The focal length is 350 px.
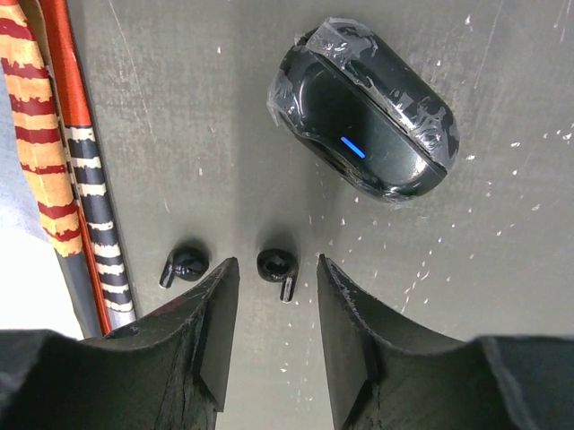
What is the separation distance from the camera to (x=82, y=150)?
14.2 centimetres

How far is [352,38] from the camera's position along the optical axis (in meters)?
0.10

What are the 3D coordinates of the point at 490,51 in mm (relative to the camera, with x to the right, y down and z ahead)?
(69, -56, 117)

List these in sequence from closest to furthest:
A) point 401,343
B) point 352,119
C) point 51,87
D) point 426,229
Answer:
point 401,343 → point 352,119 → point 51,87 → point 426,229

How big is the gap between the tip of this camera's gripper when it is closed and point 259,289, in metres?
0.03

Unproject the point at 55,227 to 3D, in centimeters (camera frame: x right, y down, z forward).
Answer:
(-9.7, 0.4, 14.6)

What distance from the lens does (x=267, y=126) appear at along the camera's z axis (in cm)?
13.6

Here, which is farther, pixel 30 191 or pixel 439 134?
pixel 30 191

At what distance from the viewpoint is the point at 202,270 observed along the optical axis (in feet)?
0.53

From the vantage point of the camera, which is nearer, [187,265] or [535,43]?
[535,43]

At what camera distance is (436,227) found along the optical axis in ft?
0.49

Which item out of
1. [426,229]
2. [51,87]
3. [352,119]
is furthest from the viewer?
[426,229]

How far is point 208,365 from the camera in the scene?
86 millimetres

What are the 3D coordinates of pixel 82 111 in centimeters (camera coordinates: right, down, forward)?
(-7.9, -4.2, 13.6)

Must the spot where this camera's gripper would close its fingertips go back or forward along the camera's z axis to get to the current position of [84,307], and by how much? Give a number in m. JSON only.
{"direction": "forward", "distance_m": 0.024}

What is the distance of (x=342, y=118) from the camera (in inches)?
4.25

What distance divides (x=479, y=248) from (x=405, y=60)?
8.7 cm

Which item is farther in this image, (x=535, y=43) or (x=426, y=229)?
(x=426, y=229)

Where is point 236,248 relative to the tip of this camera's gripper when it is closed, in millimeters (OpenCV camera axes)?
(-20, -6, 15)

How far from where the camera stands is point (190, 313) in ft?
0.29

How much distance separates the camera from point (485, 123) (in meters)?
0.13

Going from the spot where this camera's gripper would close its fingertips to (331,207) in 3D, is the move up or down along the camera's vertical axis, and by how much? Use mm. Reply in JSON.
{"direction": "up", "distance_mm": 25}

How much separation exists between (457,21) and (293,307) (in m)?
0.14

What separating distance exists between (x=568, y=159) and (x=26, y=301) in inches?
10.35

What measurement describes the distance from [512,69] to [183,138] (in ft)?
0.40

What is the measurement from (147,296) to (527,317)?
0.19 meters

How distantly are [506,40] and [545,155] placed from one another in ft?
0.15
